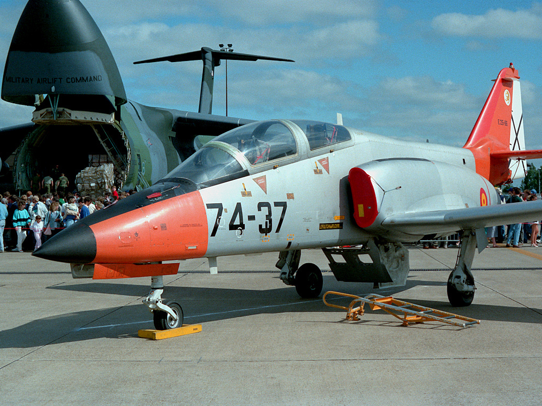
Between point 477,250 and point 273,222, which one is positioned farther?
point 477,250

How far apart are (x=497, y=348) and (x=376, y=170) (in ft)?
9.37

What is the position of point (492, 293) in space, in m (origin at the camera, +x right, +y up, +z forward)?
(3.66, -1.51, 8.75)

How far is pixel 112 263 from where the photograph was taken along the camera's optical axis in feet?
17.7

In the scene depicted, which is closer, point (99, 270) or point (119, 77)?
point (99, 270)

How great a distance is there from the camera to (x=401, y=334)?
6.10 metres

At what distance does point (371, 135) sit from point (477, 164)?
3904 mm

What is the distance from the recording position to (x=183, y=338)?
6.06 metres

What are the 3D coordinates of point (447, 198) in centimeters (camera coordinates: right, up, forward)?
(271, 7, 816)

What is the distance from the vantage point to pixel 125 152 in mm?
19348

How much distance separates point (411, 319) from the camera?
21.4 feet

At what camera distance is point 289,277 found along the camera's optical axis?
8.80 m

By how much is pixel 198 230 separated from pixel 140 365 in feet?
4.95

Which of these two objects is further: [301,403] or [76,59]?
[76,59]

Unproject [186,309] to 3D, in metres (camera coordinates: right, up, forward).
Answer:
(-1.24, -1.58, 7.92)

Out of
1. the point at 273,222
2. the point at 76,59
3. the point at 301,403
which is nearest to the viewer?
the point at 301,403

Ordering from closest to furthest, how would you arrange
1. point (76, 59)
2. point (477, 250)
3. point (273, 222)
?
1. point (273, 222)
2. point (477, 250)
3. point (76, 59)

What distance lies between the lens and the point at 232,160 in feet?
20.6

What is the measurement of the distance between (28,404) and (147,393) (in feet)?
2.78

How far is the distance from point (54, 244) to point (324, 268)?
8.60m

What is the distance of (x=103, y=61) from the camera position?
50.1ft

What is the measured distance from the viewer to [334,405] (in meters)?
3.80

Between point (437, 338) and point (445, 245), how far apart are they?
12.3 meters
